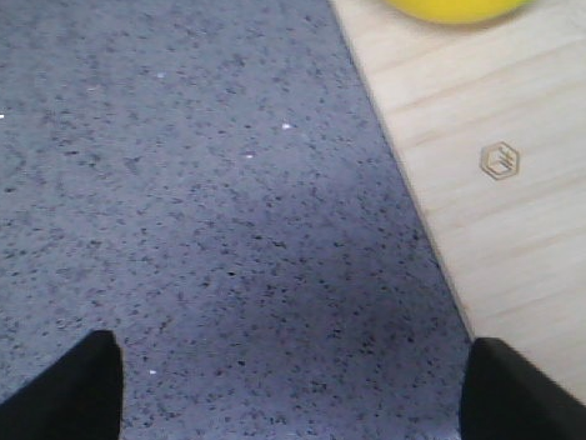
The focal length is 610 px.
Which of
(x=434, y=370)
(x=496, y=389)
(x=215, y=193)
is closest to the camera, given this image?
(x=496, y=389)

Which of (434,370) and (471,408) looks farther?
(434,370)

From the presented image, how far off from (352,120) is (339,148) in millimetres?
16

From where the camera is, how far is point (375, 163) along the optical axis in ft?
0.975

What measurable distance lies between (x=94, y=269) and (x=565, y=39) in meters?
0.246

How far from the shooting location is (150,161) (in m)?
0.310

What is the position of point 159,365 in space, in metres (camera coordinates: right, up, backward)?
(-0.062, -0.067, -0.288)

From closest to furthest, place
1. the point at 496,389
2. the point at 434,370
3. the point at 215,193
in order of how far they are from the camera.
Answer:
the point at 496,389 → the point at 434,370 → the point at 215,193

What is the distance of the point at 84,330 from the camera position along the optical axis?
0.968 ft

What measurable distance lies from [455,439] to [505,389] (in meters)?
0.186

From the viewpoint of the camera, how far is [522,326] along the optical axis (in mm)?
256

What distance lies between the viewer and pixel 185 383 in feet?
0.935

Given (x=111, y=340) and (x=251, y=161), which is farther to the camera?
(x=251, y=161)

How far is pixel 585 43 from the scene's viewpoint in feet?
0.914

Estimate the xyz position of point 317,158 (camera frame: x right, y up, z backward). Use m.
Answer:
(0.012, 0.030, -0.301)

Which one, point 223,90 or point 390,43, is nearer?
point 390,43

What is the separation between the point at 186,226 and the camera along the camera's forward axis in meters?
0.301

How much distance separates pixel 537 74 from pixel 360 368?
15.5 centimetres

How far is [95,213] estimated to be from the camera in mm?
308

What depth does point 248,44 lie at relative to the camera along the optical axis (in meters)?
0.319

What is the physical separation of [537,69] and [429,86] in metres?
0.049

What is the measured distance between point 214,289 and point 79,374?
7.81 inches

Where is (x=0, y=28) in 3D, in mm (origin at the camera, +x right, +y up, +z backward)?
(-160, 105, -338)
